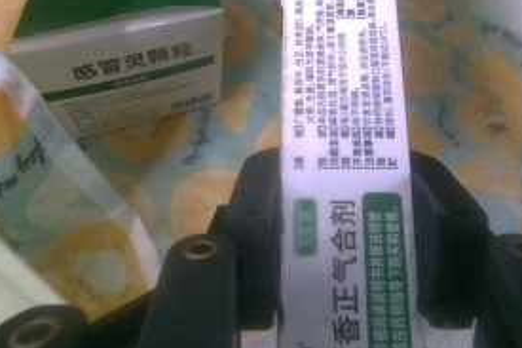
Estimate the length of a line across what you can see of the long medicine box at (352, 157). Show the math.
Physical size ~ 2.5 cm
Endpoints: (281, 157), (409, 157)
Size in pixels = 409 - 281 = 128 px
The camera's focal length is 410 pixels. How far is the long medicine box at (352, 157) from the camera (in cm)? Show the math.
Depth = focal length * physical size / size in pixels = 410 * 2.5 / 128 = 8.0 cm
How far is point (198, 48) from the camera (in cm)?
17.7
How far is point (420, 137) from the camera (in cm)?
24.9
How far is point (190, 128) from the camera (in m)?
0.218
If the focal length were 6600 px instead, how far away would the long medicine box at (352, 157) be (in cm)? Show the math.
Depth = focal length * physical size / size in pixels = 6600 * 2.5 / 128 = 128.9 cm
